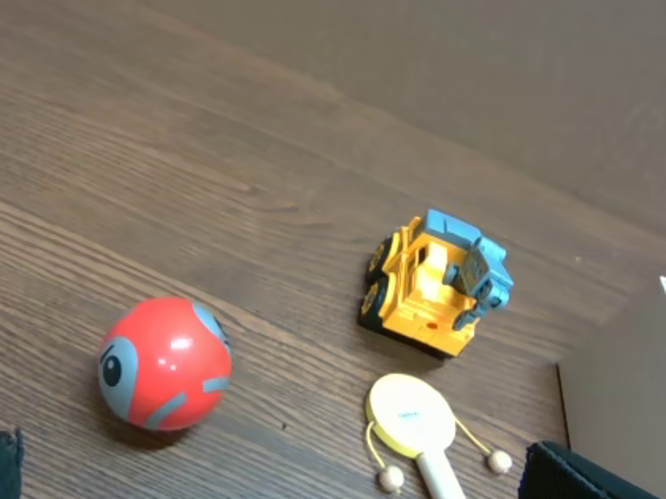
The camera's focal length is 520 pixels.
1. Give the along-axis distance from the fingertip plane to the yellow toy truck located at x=436, y=276. In centimeters, please. Digits only.
19.5
2. gripper axis vs the red ball located at x=165, y=355: inside 5 centimeters? (Y/N)
N.
3. Tell me the along-axis distance from the gripper's tips to the red ball located at x=165, y=355. In centimeters, please. Digits only.
10.1
4. Q: lateral offset of the yellow toy truck located at x=436, y=276 from the end effector's fingertips. In centimeters, please. Digits only. Count right as positive.
9.2
